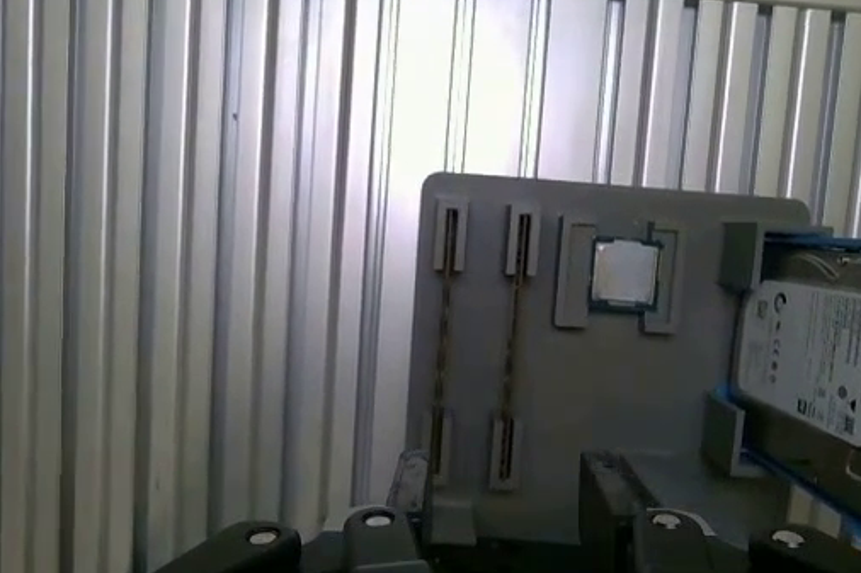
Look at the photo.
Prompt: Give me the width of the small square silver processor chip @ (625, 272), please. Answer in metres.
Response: Roughly 0.032 m.

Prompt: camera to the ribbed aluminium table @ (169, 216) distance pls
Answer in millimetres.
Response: Roughly 349 mm.

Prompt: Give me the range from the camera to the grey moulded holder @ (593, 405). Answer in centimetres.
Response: Roughly 35.7 cm.

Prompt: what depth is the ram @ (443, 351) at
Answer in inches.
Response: Roughly 13.8 in.

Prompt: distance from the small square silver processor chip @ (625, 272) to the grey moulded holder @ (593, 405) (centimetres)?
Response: Roughly 7.3 cm.

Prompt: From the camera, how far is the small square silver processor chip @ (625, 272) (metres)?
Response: Roughly 0.340 m.

